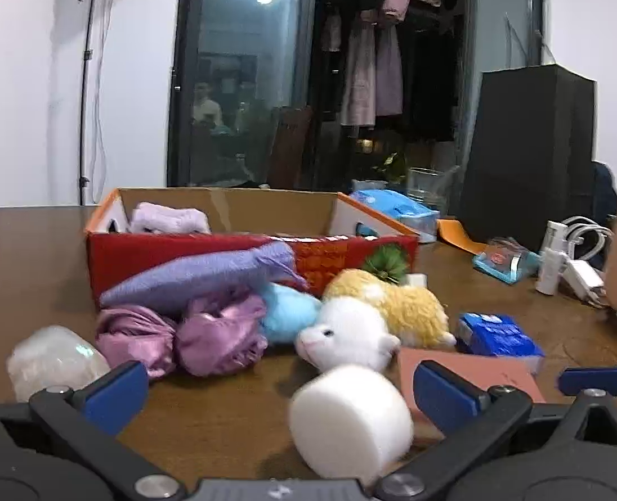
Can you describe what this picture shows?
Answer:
A gripper faces a brown tabletop cluttered with soft toys, shiny fabric bundles, a white cylinder and an open box, with a dark glass door and hanging clothes in the background.
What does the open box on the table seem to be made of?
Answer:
It seems to be made of cardboard.
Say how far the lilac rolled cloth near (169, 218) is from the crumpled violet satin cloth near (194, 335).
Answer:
29.2 cm
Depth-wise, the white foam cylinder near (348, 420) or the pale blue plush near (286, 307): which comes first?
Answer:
the white foam cylinder
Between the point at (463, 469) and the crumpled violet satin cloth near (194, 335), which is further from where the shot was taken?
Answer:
the crumpled violet satin cloth near (194, 335)
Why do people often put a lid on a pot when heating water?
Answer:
A lid keeps the heat in, so the water boils sooner.
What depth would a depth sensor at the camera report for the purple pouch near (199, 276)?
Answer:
27.9 cm
